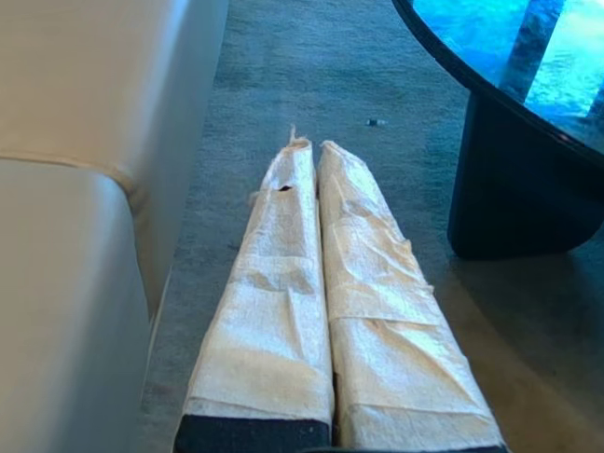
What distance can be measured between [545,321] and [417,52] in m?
0.750

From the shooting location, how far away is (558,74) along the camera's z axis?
591mm

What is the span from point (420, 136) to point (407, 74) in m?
0.222

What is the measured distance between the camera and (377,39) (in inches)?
57.24

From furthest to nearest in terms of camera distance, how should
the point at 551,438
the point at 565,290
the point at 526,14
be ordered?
the point at 565,290, the point at 551,438, the point at 526,14

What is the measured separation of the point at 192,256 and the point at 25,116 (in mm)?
477

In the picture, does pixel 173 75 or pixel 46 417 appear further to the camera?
pixel 173 75

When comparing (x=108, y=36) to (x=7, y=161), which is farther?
(x=108, y=36)

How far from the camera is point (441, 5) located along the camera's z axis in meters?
0.671

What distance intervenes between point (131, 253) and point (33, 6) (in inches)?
12.33

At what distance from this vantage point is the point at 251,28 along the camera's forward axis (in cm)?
145.2

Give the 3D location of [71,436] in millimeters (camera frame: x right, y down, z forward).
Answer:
(-136, 124, 350)

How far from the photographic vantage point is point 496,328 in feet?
2.980

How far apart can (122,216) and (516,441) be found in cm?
59.2

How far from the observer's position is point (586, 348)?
90.0cm

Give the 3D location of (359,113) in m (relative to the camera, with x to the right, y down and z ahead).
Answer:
(0.115, -0.234, 1.242)

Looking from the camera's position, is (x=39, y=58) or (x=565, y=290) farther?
(x=565, y=290)

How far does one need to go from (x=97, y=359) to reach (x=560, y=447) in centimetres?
63.4

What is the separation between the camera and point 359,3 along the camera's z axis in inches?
62.11

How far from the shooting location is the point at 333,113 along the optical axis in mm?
1236

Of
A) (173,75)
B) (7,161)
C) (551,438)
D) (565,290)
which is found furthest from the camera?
(565,290)

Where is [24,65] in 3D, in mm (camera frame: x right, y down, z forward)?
(-263, -152, 543)

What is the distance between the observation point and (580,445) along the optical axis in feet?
2.625
